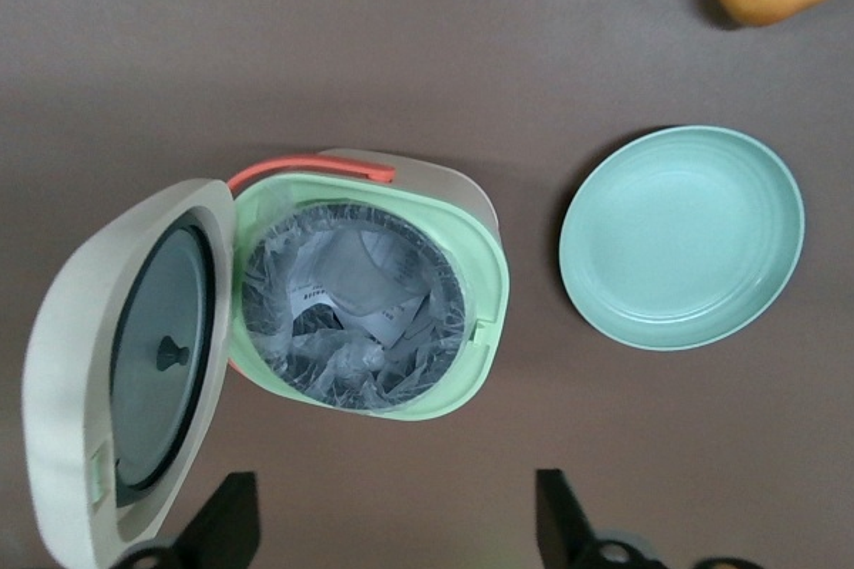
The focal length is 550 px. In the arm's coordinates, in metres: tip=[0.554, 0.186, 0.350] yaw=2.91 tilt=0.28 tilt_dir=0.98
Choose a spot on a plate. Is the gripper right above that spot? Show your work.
Plate: at (681, 239)
Spot straight below the gripper: (451, 252)
Error right in the image: about 0.188 m
Error up in the image: about -0.043 m, after correcting for the viewing angle (in raw pixels, the point is above the landing spot)
Image right, in the arm's axes = (cos(yaw), sin(yaw)) = (cos(2.91), sin(2.91)) = (-0.973, 0.230)
Image up, in the arm's axes = (-sin(yaw), cos(yaw)) = (-0.230, -0.973)
Move = error right * image right + error up * image up = 0.188 * (-0.973, 0.230) + (-0.043) * (-0.230, -0.973) = (-0.173, 0.085) m
Target = tip + move = (0.554, 0.186) + (-0.173, 0.085) = (0.381, 0.271) m
Length of the move = sqrt((-0.173)^2 + 0.085^2) = 0.193 m
Lined up (within 0.02 m)? 0.193 >= 0.02, so no
